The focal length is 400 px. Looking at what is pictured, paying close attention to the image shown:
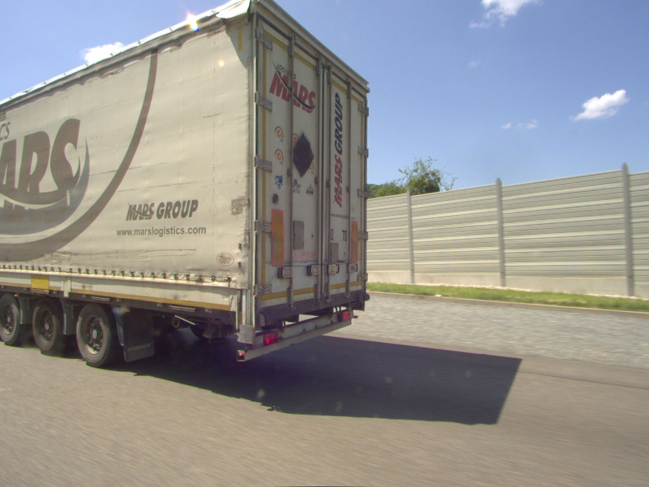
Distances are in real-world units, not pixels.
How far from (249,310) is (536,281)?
14240mm

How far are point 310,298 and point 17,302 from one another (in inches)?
218

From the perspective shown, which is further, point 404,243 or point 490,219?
point 404,243

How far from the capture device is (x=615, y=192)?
13.5m

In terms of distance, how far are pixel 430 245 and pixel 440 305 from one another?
6.43 m

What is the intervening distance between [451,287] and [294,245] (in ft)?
46.4

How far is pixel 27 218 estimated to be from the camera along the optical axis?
20.3 ft

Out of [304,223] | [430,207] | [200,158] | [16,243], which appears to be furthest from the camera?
[430,207]

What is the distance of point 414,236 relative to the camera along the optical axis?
18379 millimetres

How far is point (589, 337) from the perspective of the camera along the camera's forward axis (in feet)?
24.2

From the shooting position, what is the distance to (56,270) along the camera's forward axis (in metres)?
5.75

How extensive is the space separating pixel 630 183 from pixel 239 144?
14361 mm

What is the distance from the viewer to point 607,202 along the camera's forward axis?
13.6m

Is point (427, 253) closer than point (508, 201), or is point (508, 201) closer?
point (508, 201)

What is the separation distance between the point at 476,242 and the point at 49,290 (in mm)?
14927

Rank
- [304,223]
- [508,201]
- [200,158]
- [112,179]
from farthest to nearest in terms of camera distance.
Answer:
[508,201] → [112,179] → [200,158] → [304,223]

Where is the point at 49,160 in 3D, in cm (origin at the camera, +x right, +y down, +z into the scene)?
(-407, -118, 587)

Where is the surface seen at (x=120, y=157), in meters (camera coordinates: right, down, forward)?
(-2.53, -1.02, 4.93)

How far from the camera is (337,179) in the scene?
4480mm

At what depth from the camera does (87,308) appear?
5525 millimetres

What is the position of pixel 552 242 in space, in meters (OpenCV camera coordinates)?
(8.37, -0.02, 14.74)

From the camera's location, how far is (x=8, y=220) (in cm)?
657
